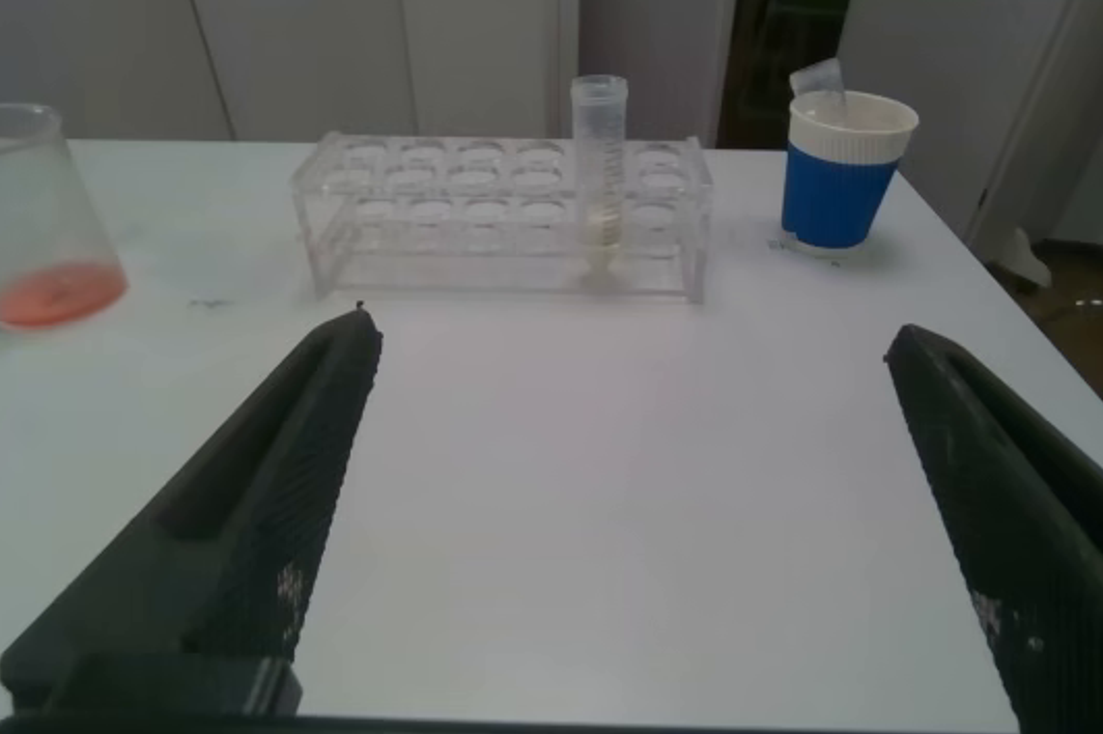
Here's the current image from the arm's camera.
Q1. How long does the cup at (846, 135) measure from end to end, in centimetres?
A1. Around 10.4 cm long.

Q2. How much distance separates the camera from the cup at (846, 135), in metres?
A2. About 0.398 m from the camera.

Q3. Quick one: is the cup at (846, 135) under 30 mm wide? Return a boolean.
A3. False

